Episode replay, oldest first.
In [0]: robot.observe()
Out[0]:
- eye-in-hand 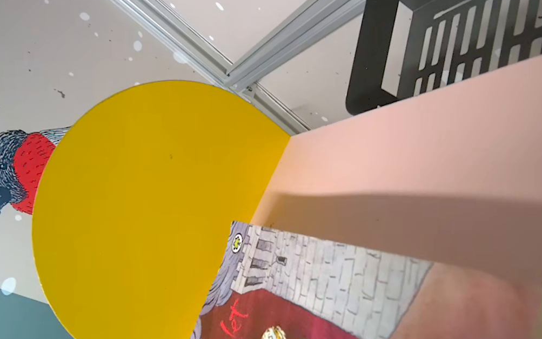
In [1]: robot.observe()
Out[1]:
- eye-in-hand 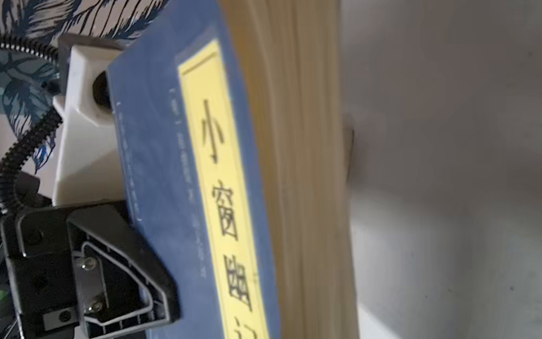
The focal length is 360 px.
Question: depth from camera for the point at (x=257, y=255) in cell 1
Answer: about 9.2 centimetres

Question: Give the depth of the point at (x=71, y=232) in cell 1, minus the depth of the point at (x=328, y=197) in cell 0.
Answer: -3.3 centimetres

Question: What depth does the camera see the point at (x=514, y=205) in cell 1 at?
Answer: about 14.5 centimetres

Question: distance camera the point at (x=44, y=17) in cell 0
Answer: about 61.0 centimetres

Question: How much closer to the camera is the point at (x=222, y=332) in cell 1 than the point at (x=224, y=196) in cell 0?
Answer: 15.8 centimetres

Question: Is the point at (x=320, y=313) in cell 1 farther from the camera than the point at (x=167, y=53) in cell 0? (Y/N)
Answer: N

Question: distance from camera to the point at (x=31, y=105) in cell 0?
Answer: about 59.8 centimetres

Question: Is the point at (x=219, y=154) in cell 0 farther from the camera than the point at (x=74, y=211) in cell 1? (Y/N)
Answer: Y

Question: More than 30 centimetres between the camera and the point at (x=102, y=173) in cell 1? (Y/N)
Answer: N

